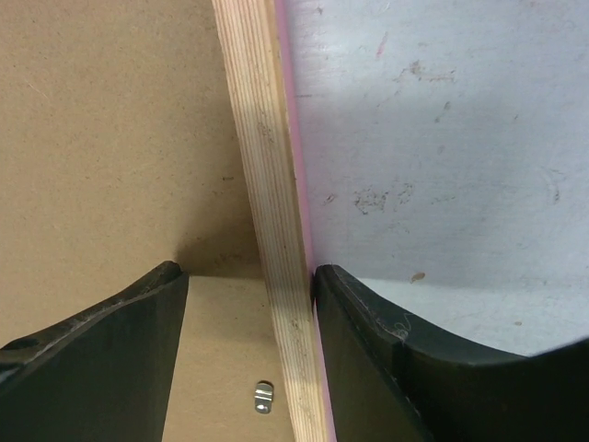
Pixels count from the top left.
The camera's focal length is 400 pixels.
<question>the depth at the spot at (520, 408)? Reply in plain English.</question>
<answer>The distance from the camera to the spot at (520, 408) is 0.042 m.</answer>
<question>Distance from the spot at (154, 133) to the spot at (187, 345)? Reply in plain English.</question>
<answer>From the spot at (187, 345) to the spot at (154, 133) it is 0.097 m.</answer>
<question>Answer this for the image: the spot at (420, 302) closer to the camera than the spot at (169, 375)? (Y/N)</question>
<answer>N</answer>
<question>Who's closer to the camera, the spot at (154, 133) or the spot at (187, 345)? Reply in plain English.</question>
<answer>Looking at the spot at (154, 133) and the spot at (187, 345), the camera sits closer to the spot at (154, 133).</answer>
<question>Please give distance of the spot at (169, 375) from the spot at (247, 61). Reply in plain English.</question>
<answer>distance from the spot at (169, 375) to the spot at (247, 61) is roughly 0.099 m</answer>
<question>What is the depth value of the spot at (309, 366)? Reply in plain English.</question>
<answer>From where the picture was taken, the spot at (309, 366) is about 0.160 m away.</answer>
